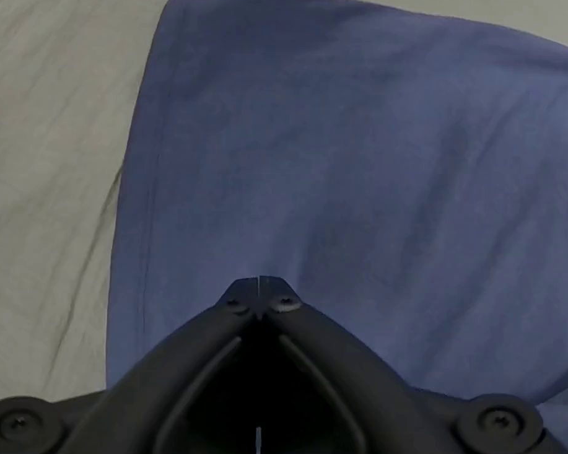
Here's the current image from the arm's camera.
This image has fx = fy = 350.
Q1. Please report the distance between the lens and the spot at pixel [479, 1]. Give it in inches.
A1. 9.3 in

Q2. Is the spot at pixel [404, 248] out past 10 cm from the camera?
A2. yes

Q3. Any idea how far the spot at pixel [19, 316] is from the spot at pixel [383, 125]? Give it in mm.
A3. 217 mm

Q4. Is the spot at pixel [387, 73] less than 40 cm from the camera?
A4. yes

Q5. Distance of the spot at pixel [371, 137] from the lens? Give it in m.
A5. 0.186 m

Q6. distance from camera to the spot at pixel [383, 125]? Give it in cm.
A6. 18.7 cm

